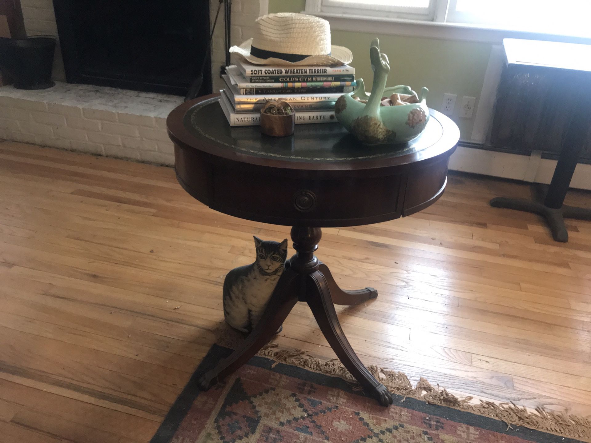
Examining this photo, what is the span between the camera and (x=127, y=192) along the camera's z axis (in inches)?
87.4

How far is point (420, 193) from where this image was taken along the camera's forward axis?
36.3 inches

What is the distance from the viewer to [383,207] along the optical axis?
0.90 meters

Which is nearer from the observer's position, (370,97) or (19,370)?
(370,97)

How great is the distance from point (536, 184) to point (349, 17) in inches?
50.4

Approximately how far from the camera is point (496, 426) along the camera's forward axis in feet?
3.75

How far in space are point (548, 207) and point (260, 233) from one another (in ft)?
4.31

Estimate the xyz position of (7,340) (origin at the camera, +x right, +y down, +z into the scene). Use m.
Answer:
(-0.85, 0.35, 1.35)

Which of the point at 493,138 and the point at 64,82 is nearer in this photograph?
the point at 493,138

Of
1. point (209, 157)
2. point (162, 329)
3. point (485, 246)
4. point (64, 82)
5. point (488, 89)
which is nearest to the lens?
point (209, 157)

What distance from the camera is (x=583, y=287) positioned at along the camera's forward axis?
5.43 ft

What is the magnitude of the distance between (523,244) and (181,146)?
1.54 metres

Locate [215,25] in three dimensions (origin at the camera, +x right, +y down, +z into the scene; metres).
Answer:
(-0.42, -1.03, 2.40)

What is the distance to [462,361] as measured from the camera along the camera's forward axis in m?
1.33

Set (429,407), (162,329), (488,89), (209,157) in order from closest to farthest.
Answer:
(209,157) → (429,407) → (162,329) → (488,89)

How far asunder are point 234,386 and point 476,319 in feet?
2.65

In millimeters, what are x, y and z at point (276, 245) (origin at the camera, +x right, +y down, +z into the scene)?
(-49, 62, 1197)

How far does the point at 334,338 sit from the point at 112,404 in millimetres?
591

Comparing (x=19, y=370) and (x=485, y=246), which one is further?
(x=485, y=246)

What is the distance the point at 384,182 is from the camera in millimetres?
870

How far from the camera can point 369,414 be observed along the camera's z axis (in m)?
1.16

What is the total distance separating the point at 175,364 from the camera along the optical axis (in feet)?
4.22

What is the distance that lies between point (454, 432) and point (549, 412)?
274mm
